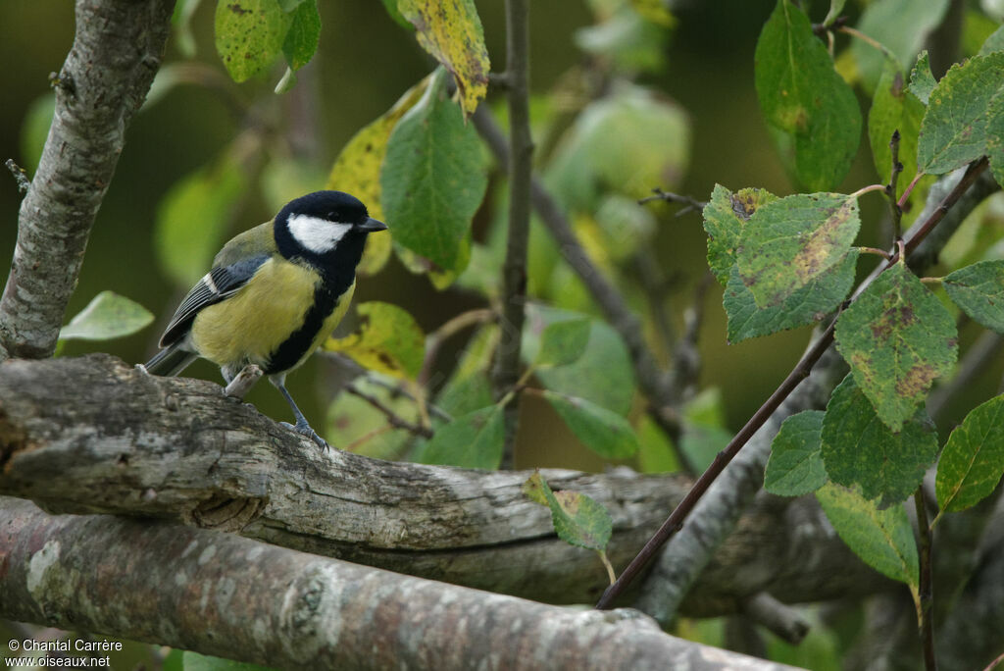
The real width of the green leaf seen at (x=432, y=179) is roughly 3.7 cm.
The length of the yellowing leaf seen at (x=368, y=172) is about 7.1 cm.
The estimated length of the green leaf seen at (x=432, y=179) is 6.7 cm.
